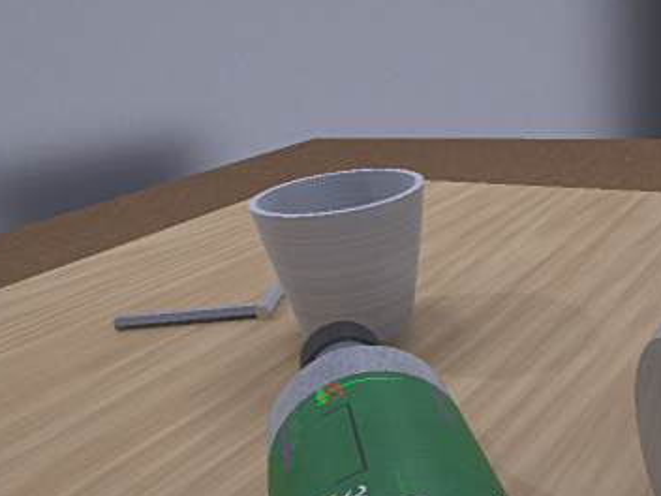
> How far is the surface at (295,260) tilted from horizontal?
Approximately 79°.
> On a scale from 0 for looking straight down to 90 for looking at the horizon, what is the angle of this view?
Approximately 72°.
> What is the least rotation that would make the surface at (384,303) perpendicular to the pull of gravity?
Approximately 78°.
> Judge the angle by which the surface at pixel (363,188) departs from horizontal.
Approximately 81°.
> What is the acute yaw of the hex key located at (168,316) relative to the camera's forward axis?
Approximately 78°.
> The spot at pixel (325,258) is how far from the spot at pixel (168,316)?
Approximately 0.123 meters.
